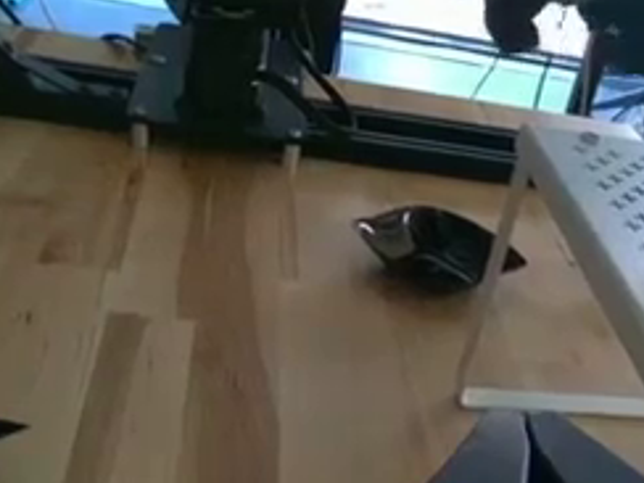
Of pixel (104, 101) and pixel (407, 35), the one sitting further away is pixel (407, 35).
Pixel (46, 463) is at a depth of 370 millimetres.
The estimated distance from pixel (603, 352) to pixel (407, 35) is 3074 millimetres.
